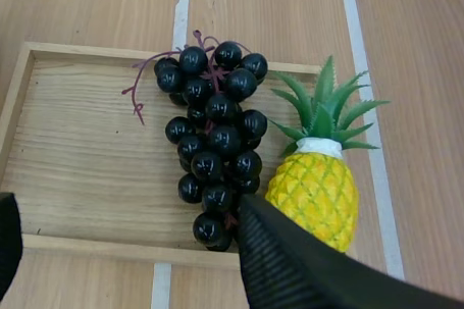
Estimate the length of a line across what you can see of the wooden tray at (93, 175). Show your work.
Real size ~ 16.0 cm
Edges: (105, 256), (125, 50)
Apparent size = sqrt((125 - 105)**2 + (256 - 50)**2) = 207 px
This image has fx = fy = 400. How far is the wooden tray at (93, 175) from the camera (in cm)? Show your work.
Distance = focal length * real size / apparent size = 400 * 16.0 / 207 = 30.9 cm
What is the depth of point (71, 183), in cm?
29.4
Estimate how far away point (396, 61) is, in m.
0.356
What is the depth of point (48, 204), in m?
0.286
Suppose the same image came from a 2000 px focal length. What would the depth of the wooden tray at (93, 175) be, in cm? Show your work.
Distance = focal length * real size / apparent size = 2000 * 16.0 / 207 = 154.6 cm
